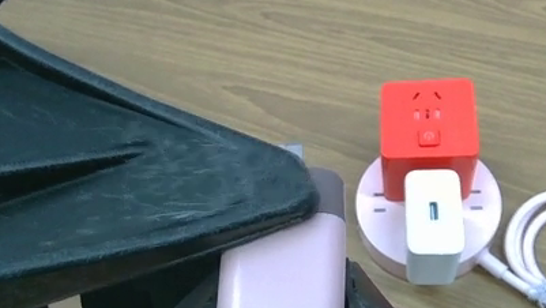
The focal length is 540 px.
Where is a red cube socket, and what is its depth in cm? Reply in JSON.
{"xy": [428, 115], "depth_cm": 33.8}
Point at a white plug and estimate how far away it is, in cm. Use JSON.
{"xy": [433, 190], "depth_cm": 31.7}
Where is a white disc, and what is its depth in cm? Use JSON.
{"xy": [379, 216], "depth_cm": 37.6}
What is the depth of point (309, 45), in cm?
49.8
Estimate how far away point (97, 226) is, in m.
0.10
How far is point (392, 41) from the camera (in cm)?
48.5
